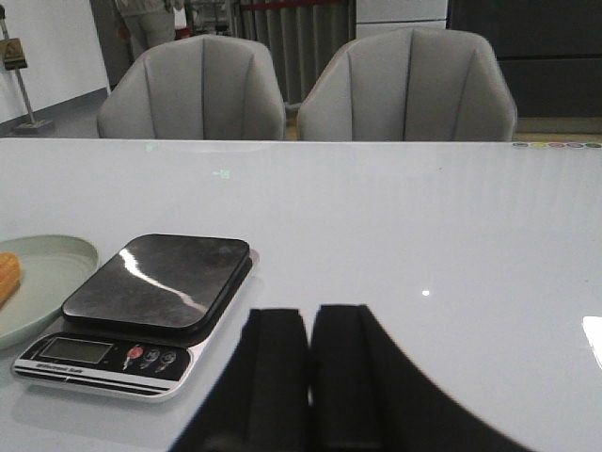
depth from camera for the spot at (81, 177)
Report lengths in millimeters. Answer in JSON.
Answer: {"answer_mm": 807}
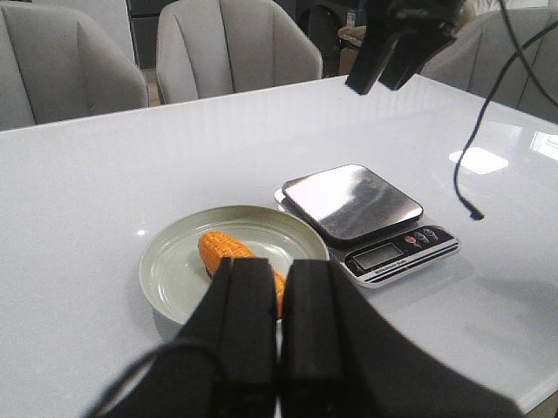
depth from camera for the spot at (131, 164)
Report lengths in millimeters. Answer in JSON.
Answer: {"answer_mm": 687}
